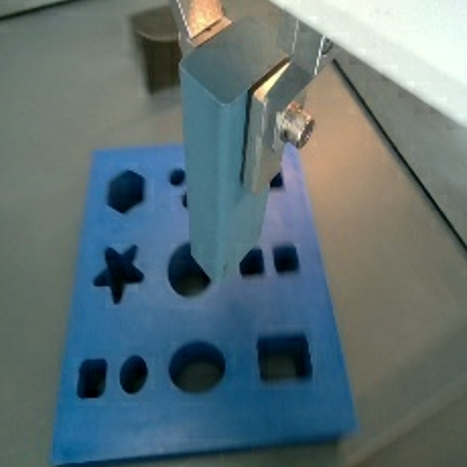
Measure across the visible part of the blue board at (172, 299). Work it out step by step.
Actual size ≈ 22.5 cm
Edges: (71, 310), (326, 284)
Size in pixels = sqrt((326 - 71)^2 + (310 - 284)^2) = 256 px
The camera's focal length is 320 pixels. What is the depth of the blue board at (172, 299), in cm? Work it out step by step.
Depth = focal length * actual size / size in pixels = 320 * 22.5 / 256 = 28.1 cm
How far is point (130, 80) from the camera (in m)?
0.48
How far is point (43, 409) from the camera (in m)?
0.29
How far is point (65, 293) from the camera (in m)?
0.34
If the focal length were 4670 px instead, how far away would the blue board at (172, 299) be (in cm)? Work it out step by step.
Depth = focal length * actual size / size in pixels = 4670 * 22.5 / 256 = 410.4 cm
